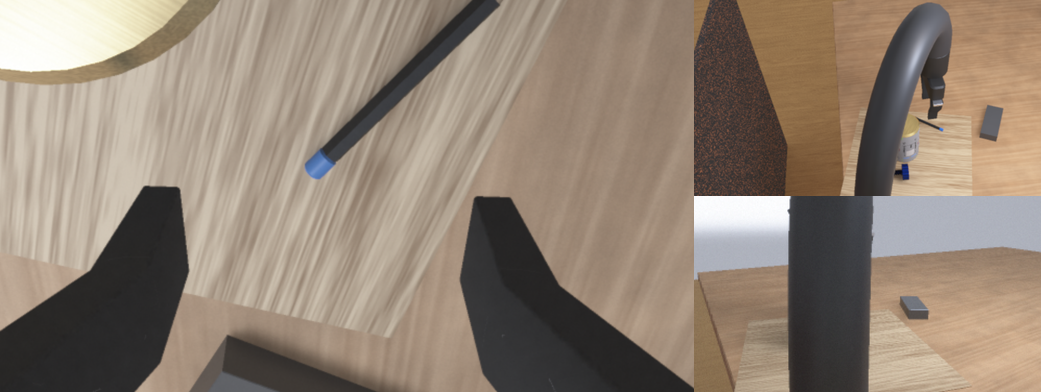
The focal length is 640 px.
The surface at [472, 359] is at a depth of 29.9 centimeters.
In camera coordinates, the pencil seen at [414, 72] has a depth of 21.2 centimeters.
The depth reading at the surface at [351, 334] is 28.7 centimeters.
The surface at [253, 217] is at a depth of 24.8 centimeters.
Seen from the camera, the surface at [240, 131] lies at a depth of 22.8 centimeters.
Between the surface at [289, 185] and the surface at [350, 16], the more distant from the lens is the surface at [289, 185].
